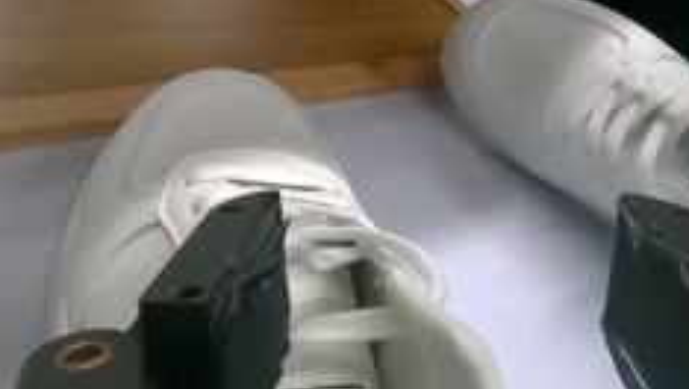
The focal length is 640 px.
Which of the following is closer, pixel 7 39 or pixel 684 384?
pixel 684 384

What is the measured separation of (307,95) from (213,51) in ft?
0.184

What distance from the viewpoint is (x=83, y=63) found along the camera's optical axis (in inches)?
12.53

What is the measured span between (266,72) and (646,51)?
0.670 feet

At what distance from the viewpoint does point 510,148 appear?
14.54 inches

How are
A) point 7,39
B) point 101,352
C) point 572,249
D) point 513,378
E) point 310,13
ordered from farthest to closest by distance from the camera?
1. point 310,13
2. point 572,249
3. point 7,39
4. point 513,378
5. point 101,352

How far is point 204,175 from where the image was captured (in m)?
0.190

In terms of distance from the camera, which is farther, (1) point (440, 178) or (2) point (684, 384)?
(1) point (440, 178)

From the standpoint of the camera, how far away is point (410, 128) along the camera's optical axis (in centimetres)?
38.7

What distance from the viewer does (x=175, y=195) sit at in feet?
0.607

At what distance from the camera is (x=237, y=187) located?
18.5cm

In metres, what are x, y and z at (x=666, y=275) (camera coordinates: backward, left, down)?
(-0.086, -0.046, 0.011)

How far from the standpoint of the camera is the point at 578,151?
333 mm

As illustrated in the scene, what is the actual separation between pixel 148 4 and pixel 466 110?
18.8cm

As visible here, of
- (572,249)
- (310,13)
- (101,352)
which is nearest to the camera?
(101,352)

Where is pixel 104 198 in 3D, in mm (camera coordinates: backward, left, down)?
(-204, 73, 2)

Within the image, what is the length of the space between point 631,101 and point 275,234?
0.270 meters

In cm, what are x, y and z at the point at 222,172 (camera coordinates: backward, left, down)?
(-19.3, 3.5, -0.6)

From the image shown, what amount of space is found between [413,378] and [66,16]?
0.887 feet

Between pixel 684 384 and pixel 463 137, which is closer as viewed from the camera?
pixel 684 384

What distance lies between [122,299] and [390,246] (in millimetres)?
75

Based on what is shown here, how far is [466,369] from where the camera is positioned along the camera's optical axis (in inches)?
5.02

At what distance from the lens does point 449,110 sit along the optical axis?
1.374 ft
